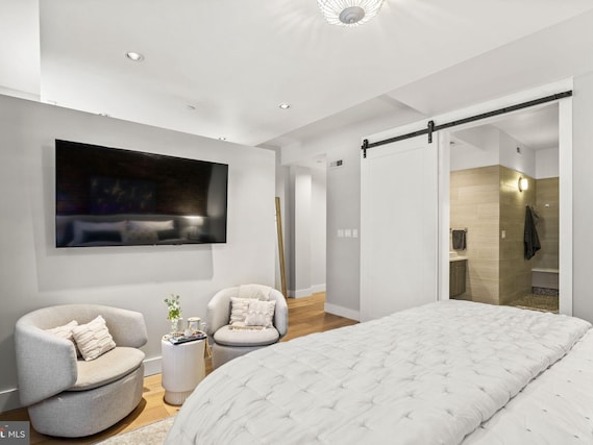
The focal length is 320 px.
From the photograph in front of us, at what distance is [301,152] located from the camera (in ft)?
19.1

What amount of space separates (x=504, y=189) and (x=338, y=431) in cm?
542

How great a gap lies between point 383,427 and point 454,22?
2.35 meters

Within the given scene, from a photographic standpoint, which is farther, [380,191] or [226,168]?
[380,191]

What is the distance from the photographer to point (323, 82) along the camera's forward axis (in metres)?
2.96

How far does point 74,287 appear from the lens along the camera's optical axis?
8.83ft

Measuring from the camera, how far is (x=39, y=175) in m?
2.55

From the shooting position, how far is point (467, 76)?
3.02m

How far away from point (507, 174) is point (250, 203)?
4262 millimetres

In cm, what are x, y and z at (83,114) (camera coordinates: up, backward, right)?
(95, -280, -186)

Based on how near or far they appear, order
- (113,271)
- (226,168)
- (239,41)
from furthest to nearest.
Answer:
(226,168) → (113,271) → (239,41)

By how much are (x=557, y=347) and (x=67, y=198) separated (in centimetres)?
344

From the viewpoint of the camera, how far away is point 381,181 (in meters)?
4.31

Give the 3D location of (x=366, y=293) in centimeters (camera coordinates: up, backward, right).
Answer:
(-98, -449, 96)

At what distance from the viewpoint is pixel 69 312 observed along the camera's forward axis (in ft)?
8.28

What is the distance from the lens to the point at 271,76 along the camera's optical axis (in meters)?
2.84

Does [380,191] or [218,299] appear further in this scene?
[380,191]

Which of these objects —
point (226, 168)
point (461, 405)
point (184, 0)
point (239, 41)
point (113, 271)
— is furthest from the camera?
point (226, 168)

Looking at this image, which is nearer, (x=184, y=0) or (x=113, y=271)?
(x=184, y=0)

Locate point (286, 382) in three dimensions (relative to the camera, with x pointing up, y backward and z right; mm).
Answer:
(-669, -1349, -44)

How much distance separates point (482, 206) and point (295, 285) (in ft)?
11.4

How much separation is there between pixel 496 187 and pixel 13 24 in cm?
593

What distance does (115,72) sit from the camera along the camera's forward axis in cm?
275
